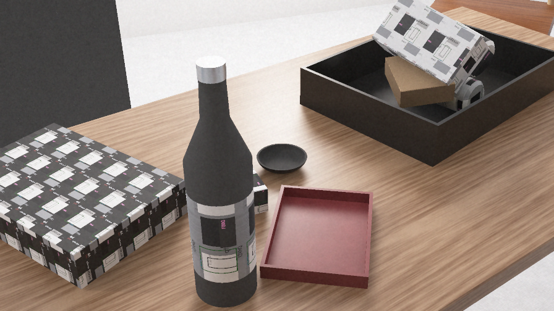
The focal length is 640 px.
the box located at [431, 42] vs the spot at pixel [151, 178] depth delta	19 centimeters
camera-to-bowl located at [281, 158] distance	104 centimeters
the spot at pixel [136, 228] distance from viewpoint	85 centimeters
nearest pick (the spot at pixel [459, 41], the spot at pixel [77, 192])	The spot at pixel [77, 192]
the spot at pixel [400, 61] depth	114 centimeters
